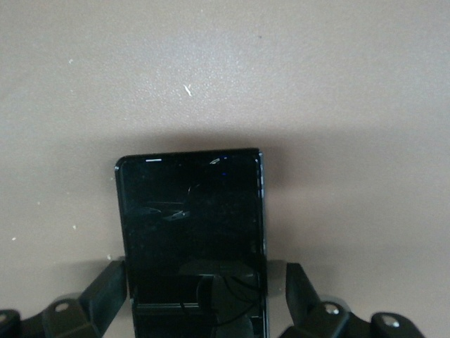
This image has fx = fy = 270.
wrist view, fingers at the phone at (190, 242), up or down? up
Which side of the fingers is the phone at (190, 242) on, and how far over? left by 0.7 cm
